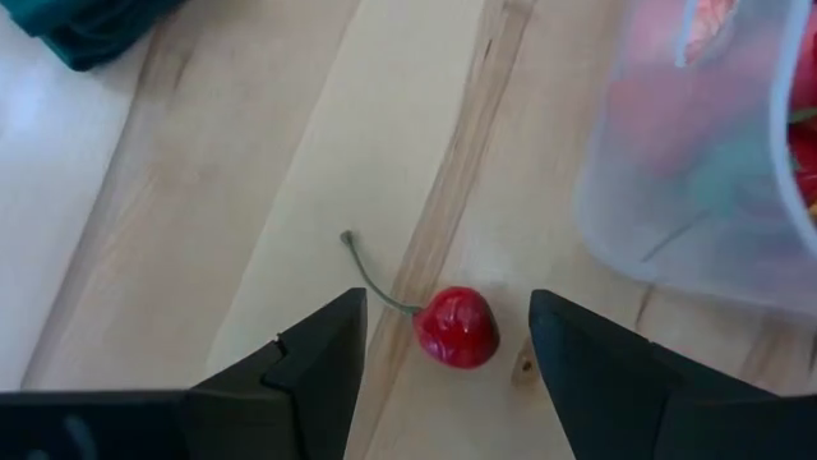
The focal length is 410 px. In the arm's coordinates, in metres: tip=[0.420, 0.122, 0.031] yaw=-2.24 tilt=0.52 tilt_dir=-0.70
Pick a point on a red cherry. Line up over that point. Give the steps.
Red cherry: at (458, 327)
Where the gripper would land: (446, 306)
Offset right in the picture ≈ 0.003 m
Offset up in the picture ≈ -0.005 m
Picture right, in the arm's axes = (cos(yaw), sin(yaw)) = (cos(-2.24), sin(-2.24)) = (-0.620, -0.784)
Picture up, in the arm's axes = (-sin(yaw), cos(yaw)) = (0.784, -0.620)
Move = offset right * picture right + offset up * picture up = 0.003 * (-0.620, -0.784) + (-0.005) * (0.784, -0.620) = (-0.006, 0.001) m
Target = tip + move = (0.420, 0.122) + (-0.006, 0.001) = (0.414, 0.123) m
Length of the move = sqrt((-0.006)^2 + 0.001^2) = 0.006 m
Lined up already (within 0.02 m)? 0.006 < 0.02, so yes
